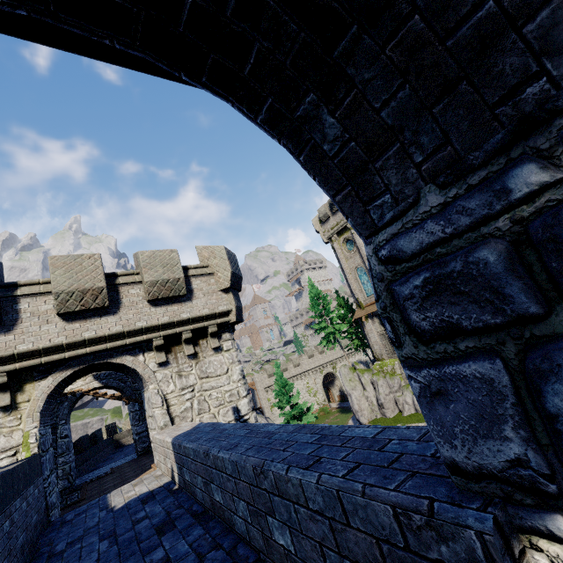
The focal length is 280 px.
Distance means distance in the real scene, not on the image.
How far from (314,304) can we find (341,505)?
37512 mm

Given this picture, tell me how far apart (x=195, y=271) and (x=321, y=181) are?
10252 millimetres

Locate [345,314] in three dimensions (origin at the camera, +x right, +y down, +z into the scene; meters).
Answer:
(9.43, 4.88, 41.62)

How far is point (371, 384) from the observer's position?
107ft

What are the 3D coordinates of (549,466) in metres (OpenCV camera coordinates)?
(1.08, 0.75, 1.14)

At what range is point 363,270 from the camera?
3381cm

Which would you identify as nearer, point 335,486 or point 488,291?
point 488,291

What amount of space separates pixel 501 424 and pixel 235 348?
10.9 m

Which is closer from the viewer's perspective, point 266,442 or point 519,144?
point 519,144

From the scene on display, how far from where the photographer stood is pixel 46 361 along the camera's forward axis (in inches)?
316

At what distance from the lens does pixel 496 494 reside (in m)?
1.30

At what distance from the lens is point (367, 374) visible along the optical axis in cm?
3378

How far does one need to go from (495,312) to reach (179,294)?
33.8 feet

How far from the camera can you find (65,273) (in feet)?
28.2

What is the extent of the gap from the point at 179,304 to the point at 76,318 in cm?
312

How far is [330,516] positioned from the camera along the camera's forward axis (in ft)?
6.67

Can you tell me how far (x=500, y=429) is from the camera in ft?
4.13

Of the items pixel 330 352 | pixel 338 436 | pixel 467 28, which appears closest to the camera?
pixel 467 28

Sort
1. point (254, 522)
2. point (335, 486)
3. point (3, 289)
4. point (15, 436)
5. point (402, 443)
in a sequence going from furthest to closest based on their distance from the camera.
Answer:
point (3, 289) → point (15, 436) → point (254, 522) → point (402, 443) → point (335, 486)

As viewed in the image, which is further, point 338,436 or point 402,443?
point 338,436

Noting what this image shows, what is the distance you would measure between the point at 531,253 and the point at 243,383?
36.4 feet

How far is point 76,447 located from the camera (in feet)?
55.3

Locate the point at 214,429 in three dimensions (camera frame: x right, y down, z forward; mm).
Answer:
(-1381, 3042, 5777)
